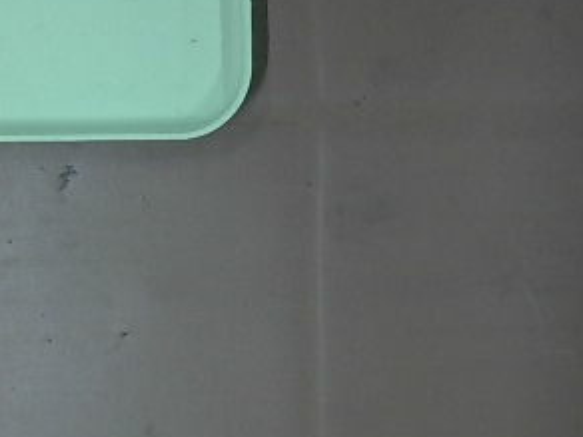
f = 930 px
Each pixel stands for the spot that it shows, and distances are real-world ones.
If I drew a straight line from point x=68, y=234 to point x=400, y=224, how long would it be? Answer: 0.159 m
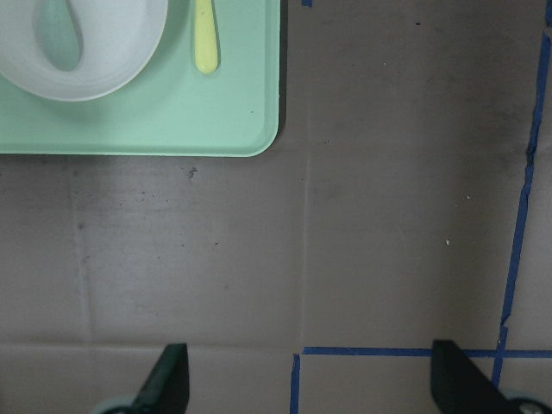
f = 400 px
If I drew a straight line from point x=308, y=216 to point x=234, y=321, how long would it be? Answer: 0.148 m
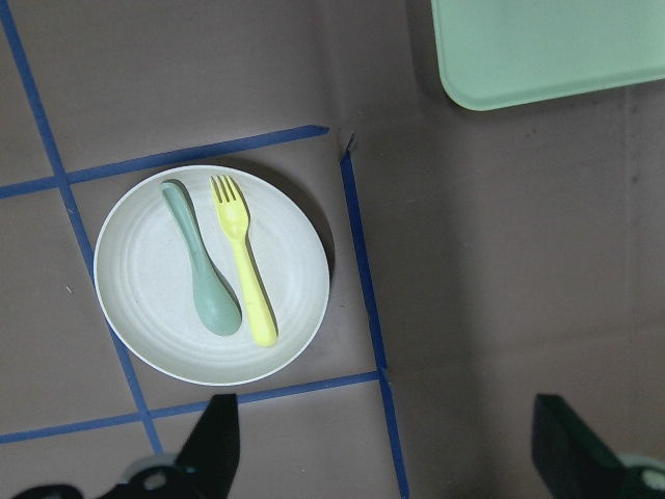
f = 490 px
If I drew a straight line from point x=409, y=262 to point x=614, y=355, how long would it be? Answer: 0.225 m
